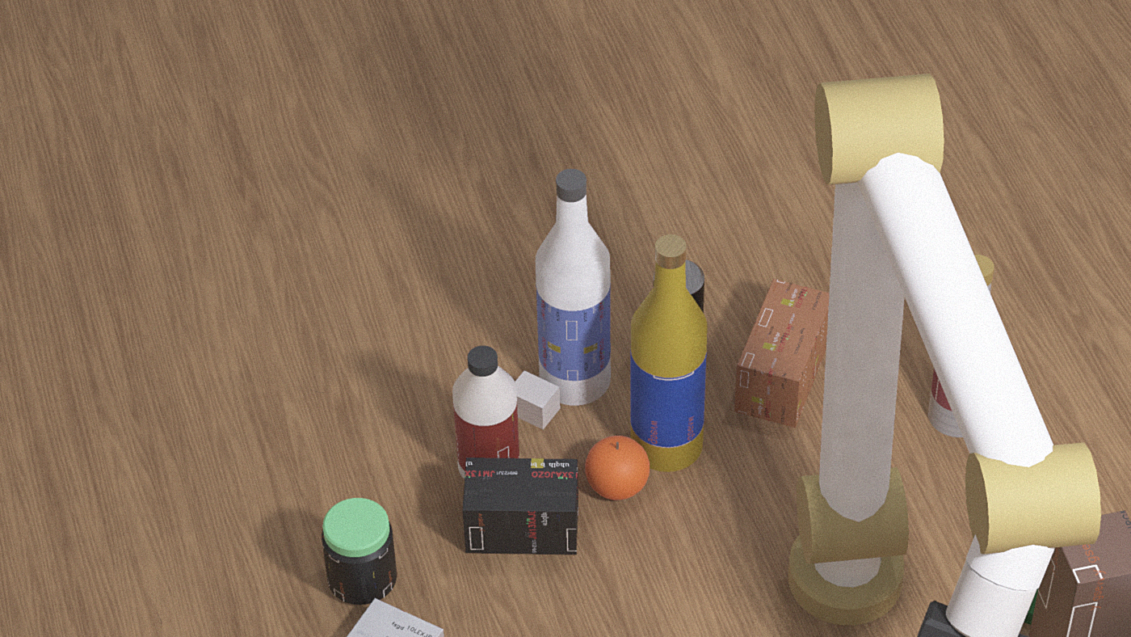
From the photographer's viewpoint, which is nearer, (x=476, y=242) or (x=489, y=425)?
(x=489, y=425)

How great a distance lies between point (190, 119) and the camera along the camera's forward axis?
3.089 meters

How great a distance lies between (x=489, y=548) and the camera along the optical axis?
2.653m

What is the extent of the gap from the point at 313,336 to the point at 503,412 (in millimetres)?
317

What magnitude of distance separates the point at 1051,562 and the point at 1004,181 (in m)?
0.671

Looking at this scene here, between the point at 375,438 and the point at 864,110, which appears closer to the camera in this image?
the point at 864,110

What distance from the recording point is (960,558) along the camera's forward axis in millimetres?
2647

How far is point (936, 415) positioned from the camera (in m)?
2.745

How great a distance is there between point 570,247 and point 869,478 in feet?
1.282

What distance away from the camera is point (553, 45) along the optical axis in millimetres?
3164

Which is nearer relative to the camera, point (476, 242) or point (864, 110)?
point (864, 110)

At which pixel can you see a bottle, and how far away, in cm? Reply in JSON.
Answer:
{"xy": [485, 410], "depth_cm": 262.7}

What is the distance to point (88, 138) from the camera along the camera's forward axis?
307.0 centimetres

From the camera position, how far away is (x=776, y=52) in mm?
3149

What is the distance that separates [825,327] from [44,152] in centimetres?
94.3

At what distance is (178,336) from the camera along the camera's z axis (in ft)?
9.391

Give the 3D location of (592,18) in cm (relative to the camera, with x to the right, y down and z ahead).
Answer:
(3.3, -36.4, 319.6)

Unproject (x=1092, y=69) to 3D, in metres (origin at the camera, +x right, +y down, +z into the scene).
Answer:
(0.625, -0.294, 3.121)
